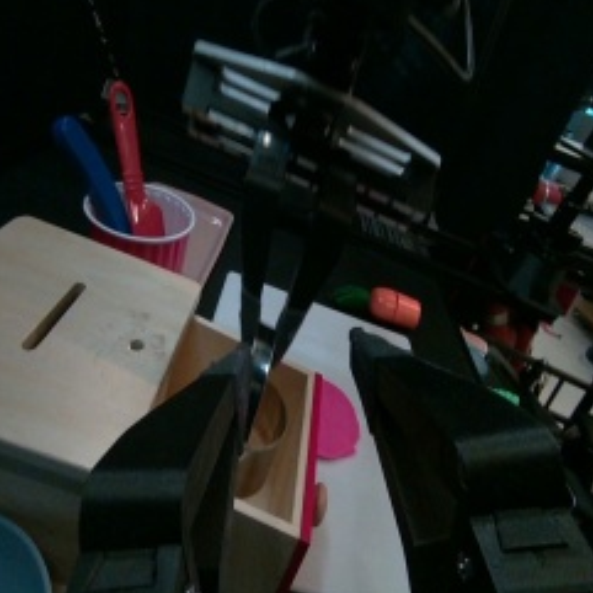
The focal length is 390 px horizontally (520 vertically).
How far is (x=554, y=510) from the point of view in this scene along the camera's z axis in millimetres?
72

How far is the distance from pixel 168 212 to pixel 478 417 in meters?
0.348

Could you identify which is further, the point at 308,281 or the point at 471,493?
the point at 308,281

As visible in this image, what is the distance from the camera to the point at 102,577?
6.7 centimetres

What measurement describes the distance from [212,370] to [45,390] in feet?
0.393

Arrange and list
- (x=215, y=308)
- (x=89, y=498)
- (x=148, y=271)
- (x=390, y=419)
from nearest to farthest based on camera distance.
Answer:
(x=89, y=498), (x=390, y=419), (x=148, y=271), (x=215, y=308)

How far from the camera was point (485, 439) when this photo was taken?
0.075 metres

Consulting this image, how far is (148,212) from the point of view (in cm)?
35.2

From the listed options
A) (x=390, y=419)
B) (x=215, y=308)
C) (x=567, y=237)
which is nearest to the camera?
(x=390, y=419)

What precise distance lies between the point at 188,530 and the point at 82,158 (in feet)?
0.964

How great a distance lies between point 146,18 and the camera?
720mm

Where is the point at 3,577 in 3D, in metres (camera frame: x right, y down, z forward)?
(-0.148, 0.106, 0.192)

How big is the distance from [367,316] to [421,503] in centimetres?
44.4

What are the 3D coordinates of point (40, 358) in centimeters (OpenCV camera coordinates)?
(-13.3, 2.4, 19.6)

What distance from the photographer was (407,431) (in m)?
0.098

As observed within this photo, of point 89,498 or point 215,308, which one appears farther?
point 215,308

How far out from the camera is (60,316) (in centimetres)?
22.8

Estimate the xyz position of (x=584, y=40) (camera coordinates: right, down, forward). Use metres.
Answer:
(0.541, -0.361, 0.717)

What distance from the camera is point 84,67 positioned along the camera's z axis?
2.050 ft

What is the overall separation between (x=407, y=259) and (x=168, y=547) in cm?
67.4

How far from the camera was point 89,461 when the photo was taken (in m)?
0.170

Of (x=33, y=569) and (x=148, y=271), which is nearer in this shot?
(x=33, y=569)

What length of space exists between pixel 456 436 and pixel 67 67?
700mm
